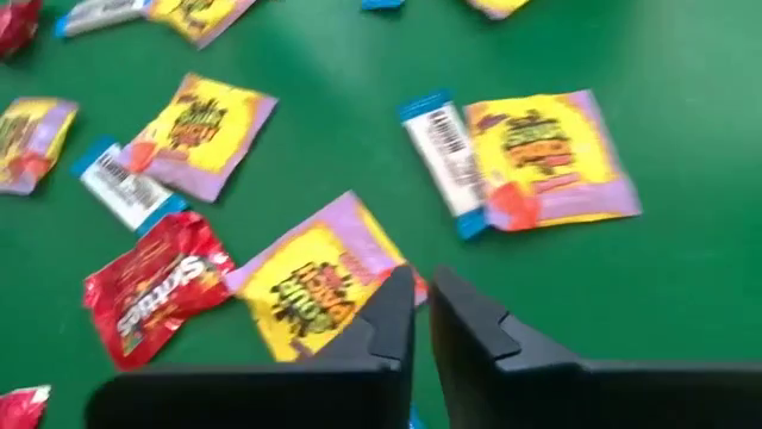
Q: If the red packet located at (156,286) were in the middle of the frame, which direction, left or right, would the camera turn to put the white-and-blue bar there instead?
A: Right.
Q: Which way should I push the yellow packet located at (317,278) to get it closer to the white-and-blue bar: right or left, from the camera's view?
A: Right.
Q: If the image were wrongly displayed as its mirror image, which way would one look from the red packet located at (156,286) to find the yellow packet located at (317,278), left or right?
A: Left.
